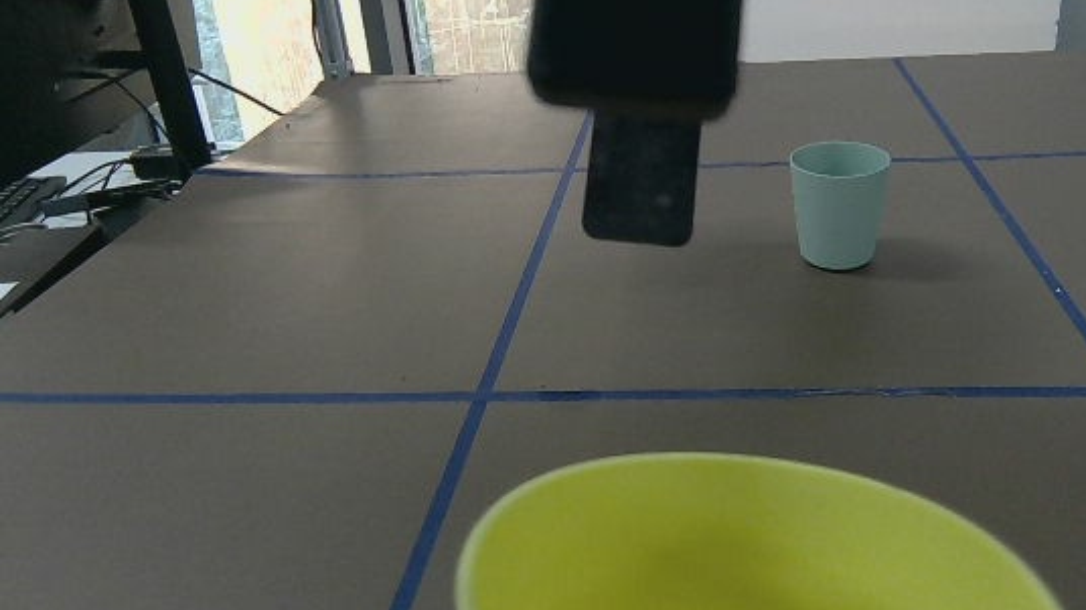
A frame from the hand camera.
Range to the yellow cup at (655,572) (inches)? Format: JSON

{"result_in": 6.0}

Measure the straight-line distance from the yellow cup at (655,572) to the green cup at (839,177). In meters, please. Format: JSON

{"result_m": 0.574}

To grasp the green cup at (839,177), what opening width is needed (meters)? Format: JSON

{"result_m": 0.066}

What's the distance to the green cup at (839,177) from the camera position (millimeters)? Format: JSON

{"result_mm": 703}

